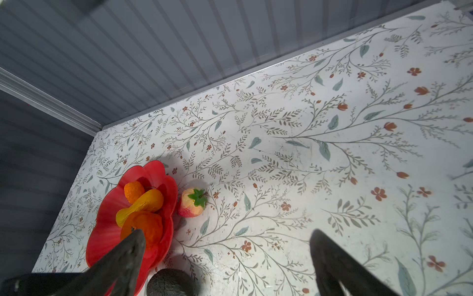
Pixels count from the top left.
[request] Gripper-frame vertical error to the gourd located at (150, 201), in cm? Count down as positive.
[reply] 18.2
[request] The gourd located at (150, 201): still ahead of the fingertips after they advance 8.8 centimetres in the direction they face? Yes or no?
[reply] yes
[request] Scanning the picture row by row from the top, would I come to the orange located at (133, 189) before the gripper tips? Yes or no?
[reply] yes
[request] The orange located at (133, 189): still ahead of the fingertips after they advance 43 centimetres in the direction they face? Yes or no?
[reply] no
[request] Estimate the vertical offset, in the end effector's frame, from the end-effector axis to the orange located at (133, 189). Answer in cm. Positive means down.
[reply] 17.7
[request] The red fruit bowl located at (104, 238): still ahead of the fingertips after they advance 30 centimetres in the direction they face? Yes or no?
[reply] no
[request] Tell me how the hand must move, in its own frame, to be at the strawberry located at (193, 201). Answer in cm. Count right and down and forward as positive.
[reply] [-6.2, 14.1, 16.9]
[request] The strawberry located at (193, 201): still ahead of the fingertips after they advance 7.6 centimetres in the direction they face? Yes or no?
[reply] yes
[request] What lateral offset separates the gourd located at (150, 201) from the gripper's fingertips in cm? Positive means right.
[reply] -16.7
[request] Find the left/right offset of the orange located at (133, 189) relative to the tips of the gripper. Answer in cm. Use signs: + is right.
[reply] -21.7
